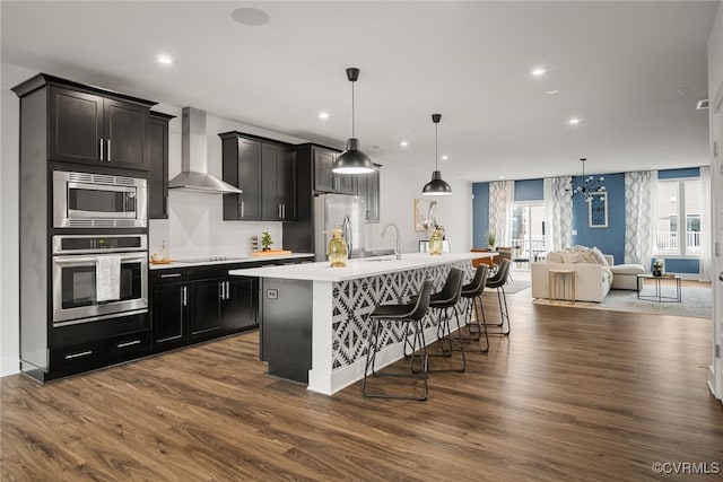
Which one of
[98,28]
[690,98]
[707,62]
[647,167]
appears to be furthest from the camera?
[647,167]

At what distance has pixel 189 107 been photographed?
17.3 feet

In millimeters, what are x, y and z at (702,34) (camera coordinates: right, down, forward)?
(2625, -1593, 3438)

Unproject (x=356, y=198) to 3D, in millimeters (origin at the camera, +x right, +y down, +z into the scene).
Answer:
(-82, -693, 7195)

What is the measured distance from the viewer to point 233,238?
19.6 ft

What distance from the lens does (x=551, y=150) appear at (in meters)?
8.38

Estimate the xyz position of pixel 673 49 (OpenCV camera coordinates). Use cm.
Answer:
(258, -159, 368)

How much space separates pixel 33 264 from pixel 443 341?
3943 mm

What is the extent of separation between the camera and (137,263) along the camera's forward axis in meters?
4.23

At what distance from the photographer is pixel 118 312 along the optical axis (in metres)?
4.10

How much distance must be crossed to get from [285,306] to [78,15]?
8.37 feet

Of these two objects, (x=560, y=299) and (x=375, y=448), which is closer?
(x=375, y=448)

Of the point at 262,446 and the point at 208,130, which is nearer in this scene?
the point at 262,446

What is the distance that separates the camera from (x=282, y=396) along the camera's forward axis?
10.8ft

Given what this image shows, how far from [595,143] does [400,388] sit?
6337 mm

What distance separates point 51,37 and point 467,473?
4.18 metres

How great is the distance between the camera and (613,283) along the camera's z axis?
356 inches

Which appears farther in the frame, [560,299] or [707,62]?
[560,299]

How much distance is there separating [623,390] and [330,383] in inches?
87.5

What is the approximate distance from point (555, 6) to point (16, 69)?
14.8 feet

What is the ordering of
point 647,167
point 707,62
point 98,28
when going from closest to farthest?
point 98,28 < point 707,62 < point 647,167

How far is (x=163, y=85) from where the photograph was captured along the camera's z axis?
14.8 ft

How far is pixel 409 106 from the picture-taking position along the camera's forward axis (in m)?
5.35
